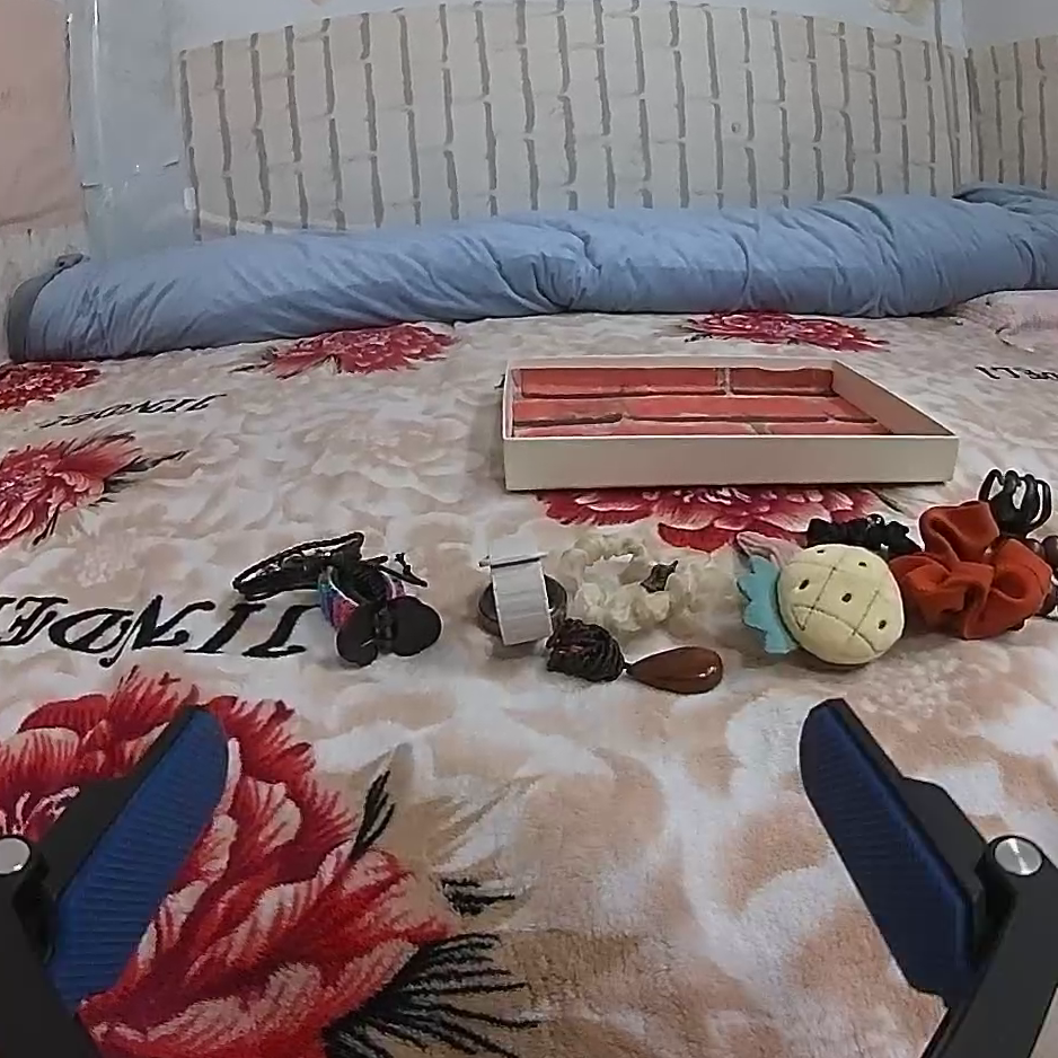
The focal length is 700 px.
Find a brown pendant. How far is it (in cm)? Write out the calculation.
Position in the image: (677, 667)
Opposite edges: (626, 671), (724, 671)
Span in pixels = 724 − 626 = 98 px
Real span ≈ 4.1 cm
Depth = focal length × real span / span in pixels = 700 × 4.1 / 98 = 29.3 cm
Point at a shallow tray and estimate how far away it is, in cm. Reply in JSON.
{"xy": [737, 469], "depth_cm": 43.9}
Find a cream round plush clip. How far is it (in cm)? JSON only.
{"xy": [839, 607], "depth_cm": 25.9}
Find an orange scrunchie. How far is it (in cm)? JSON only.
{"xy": [971, 578], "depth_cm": 25.2}
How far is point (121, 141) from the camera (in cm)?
121.6
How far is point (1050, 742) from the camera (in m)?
0.19
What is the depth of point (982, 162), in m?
1.24
